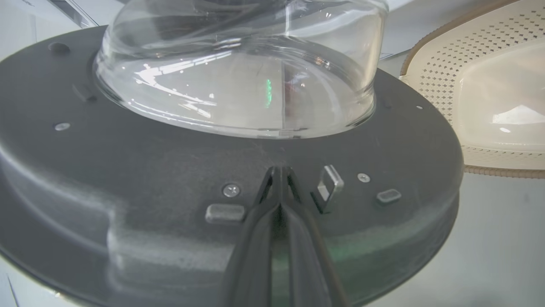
- depth from camera for the spot at 410,41
Answer in centimetres.
- The camera is 44.1 centimetres from the spot at 410,41.
- Camera distance of the spot at 491,76, in centimetres?
- I'd estimate 34.7 centimetres.
- Guess how far the spot at 472,68 is from the lens. Answer in centimetres.
- Estimated at 34.8 centimetres.
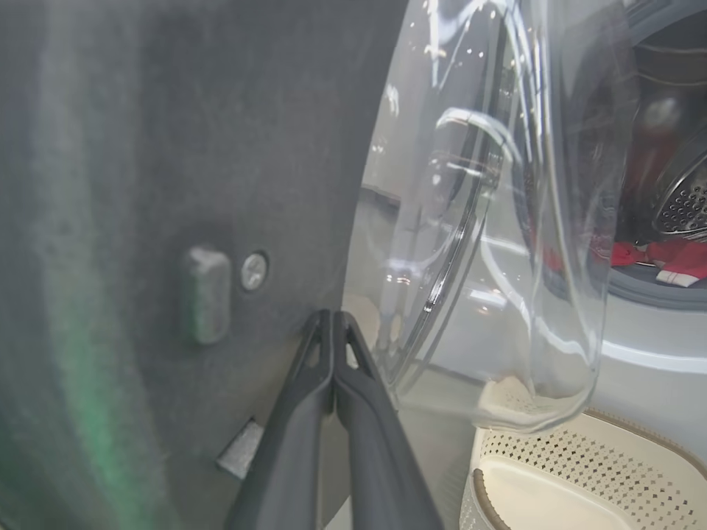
- depth from camera for the spot at 651,288
Answer in centimetres.
- The camera is 43.6 centimetres from the spot at 651,288.
- Camera distance of the spot at 500,475, in centimetres?
- I'd estimate 54.4 centimetres.
- Guess how far the spot at 526,457 is from the lens. Answer in centimetres.
- Estimated at 55.4 centimetres.
